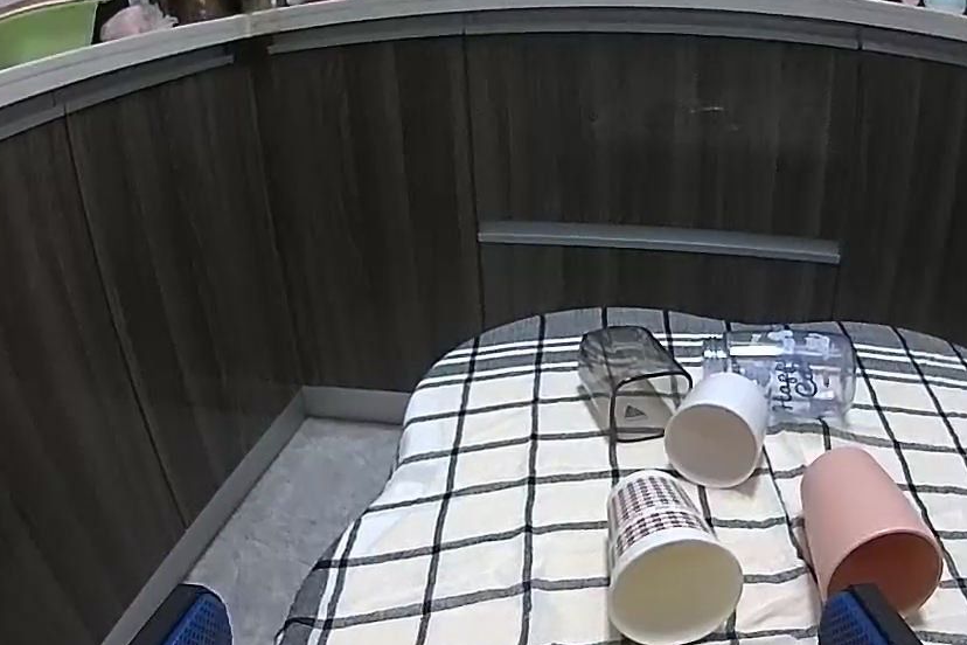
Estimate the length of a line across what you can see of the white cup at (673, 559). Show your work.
Actual size ≈ 6.7 cm
Opposite edges: (610, 559), (736, 559)
Size in pixels = 736 - 610 = 126 px
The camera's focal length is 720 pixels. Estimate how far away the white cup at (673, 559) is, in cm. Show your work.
Distance = focal length · actual size / size in pixels = 720 · 6.7 / 126 = 38.3 cm
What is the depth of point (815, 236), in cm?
105.6
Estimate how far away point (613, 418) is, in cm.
54.1
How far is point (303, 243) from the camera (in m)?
1.244
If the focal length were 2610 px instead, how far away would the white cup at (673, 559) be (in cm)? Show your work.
Distance = focal length · actual size / size in pixels = 2610 · 6.7 / 126 = 138.8 cm
